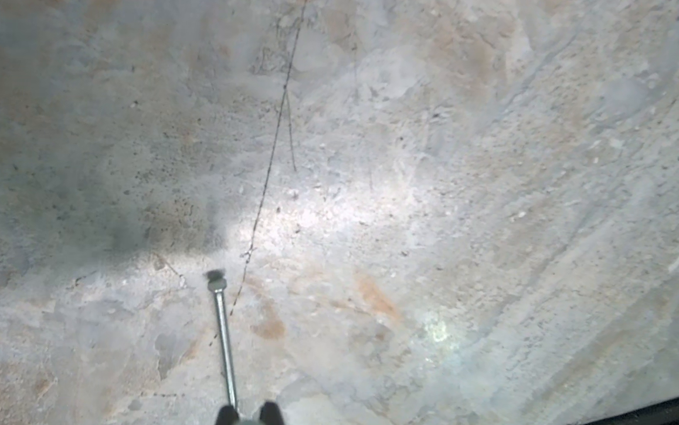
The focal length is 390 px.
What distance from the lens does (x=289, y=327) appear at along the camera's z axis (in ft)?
0.499

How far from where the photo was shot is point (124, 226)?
0.378 ft

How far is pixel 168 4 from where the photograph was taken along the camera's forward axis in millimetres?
99

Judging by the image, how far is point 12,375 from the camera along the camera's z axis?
0.389ft

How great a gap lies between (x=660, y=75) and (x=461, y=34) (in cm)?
8.0

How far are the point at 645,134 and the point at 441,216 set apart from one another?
0.082m

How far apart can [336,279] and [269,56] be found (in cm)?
7.9

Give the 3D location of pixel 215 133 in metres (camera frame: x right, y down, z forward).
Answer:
(-0.039, -0.023, 0.116)

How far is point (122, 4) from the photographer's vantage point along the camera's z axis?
9.4 centimetres

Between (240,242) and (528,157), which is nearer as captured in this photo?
(240,242)

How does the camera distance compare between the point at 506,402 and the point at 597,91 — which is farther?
the point at 506,402

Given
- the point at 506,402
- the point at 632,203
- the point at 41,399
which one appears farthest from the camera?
the point at 506,402

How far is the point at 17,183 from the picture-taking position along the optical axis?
9.9 cm

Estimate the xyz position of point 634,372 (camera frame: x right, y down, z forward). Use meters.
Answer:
(0.136, 0.071, 0.231)

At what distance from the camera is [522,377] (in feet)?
0.676

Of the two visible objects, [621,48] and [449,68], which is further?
[621,48]

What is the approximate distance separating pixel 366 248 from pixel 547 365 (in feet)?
0.369

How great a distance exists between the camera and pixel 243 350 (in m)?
0.148

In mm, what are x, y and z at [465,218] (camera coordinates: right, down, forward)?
(44, 2, 161)

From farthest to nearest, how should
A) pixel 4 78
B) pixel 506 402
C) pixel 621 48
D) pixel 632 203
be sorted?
pixel 506 402, pixel 632 203, pixel 621 48, pixel 4 78

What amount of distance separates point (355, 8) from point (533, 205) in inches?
3.92

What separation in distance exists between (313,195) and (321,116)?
25 millimetres

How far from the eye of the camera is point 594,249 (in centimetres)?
19.0
